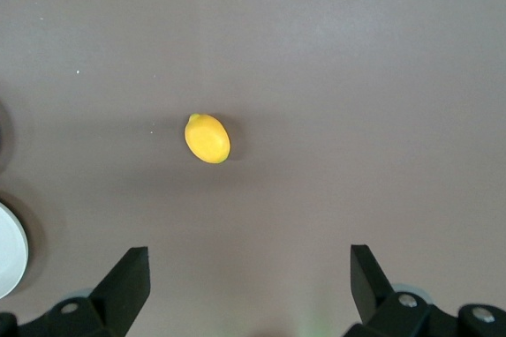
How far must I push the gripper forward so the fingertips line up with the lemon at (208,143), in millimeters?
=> 382 mm
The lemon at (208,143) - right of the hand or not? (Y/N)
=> N
